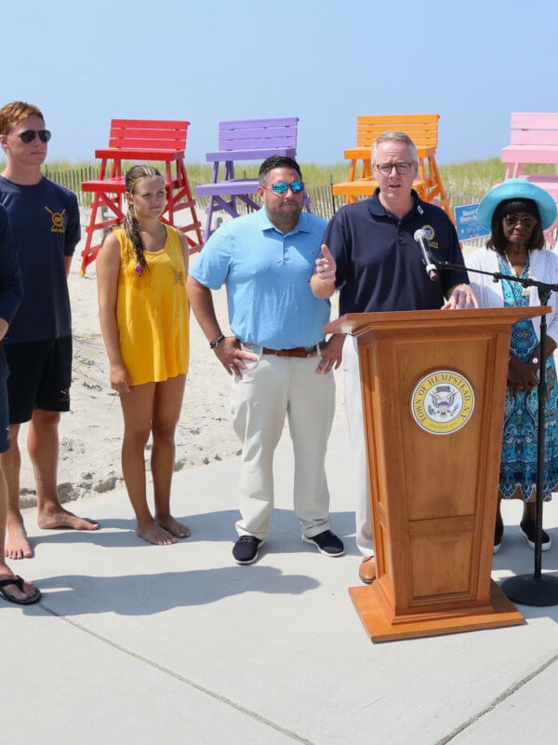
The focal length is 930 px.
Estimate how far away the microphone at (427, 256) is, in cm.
360.9
